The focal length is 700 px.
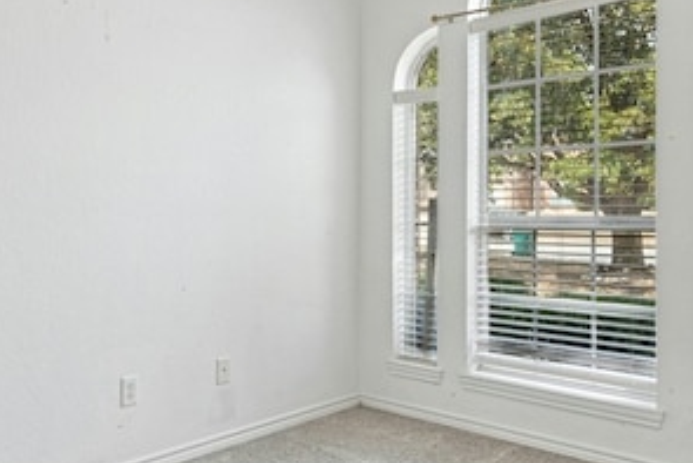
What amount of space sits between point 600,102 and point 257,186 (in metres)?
1.63

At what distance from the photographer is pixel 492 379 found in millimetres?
3459

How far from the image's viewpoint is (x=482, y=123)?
11.7ft

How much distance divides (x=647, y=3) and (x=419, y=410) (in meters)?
2.22

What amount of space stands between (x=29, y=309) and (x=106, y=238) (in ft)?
1.33

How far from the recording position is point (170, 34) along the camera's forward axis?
118 inches

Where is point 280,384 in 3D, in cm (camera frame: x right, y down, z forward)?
(-33, 76, 356)

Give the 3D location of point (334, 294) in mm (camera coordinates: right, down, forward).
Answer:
(-67, 342, 3858)

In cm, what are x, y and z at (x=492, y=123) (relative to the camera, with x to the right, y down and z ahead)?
(73, -55, 355)

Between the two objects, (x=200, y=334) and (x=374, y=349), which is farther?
(x=374, y=349)

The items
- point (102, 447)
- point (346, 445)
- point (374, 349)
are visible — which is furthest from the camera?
point (374, 349)

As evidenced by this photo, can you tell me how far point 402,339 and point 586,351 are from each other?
998 millimetres

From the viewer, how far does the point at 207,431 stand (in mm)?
3208

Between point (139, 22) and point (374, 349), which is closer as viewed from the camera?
point (139, 22)

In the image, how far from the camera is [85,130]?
2.71m

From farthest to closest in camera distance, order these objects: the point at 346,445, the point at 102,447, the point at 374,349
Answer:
the point at 374,349
the point at 346,445
the point at 102,447

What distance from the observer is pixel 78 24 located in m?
2.67

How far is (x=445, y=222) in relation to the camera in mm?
3610

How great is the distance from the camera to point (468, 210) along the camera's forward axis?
355cm

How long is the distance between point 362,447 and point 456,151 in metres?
1.50

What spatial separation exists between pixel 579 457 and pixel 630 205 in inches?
44.4

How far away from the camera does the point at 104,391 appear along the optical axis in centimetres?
281

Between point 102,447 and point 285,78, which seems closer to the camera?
point 102,447
